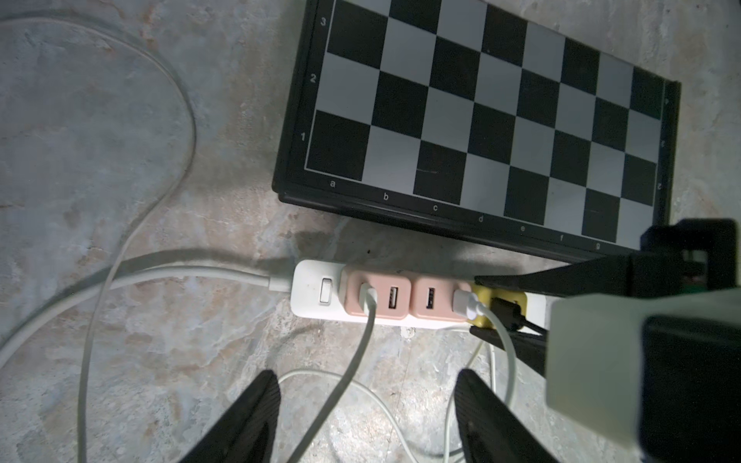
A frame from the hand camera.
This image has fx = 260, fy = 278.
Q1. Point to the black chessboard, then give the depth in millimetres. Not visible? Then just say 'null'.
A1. x=481, y=112, 210 millimeters

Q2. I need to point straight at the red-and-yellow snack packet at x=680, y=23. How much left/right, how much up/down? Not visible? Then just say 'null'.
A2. null

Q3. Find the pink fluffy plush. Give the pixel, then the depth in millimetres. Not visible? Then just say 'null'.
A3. null

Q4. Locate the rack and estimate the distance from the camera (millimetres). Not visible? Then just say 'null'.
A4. null

